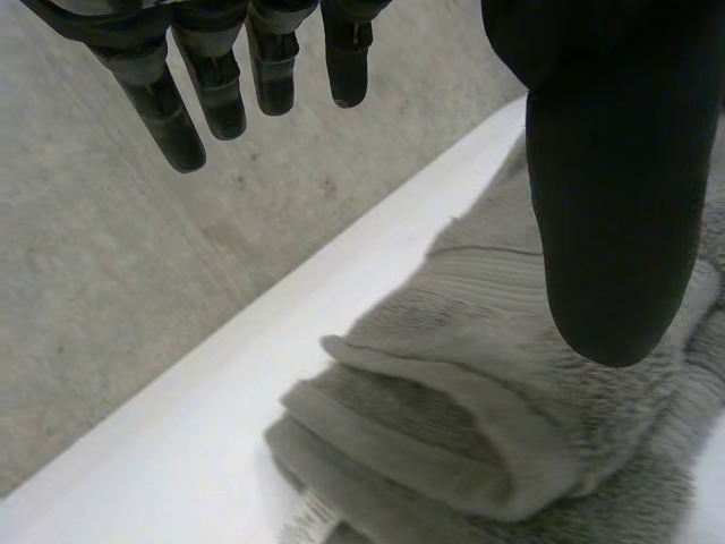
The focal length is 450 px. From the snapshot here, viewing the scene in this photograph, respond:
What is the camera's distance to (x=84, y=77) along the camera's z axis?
538 mm

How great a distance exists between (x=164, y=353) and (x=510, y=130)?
60.8cm

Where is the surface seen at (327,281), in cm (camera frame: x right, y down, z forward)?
(-4.1, 0.7, 51.2)

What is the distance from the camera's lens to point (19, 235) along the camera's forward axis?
508 millimetres

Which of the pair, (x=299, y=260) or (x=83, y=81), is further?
(x=299, y=260)

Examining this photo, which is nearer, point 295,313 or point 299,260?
point 295,313

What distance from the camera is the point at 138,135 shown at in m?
0.568

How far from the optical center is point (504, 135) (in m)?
0.692

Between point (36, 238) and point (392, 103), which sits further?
point (392, 103)

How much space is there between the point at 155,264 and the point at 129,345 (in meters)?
0.108

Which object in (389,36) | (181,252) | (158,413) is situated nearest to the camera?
(158,413)

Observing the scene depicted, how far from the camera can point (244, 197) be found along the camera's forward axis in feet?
2.089

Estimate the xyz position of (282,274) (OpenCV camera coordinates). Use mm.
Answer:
(-121, -1, 665)

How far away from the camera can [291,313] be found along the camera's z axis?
1.587 feet

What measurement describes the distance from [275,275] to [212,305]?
0.100 meters

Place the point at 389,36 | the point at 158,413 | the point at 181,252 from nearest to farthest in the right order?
the point at 158,413 → the point at 181,252 → the point at 389,36

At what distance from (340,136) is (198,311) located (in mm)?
347

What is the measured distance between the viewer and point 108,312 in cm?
55.4

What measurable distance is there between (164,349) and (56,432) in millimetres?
150

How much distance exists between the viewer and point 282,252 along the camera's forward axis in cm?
66.7

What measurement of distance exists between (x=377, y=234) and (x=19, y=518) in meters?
0.471

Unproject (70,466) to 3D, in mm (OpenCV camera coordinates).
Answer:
(-310, 202, 467)

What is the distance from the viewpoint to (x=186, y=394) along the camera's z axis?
0.461 m
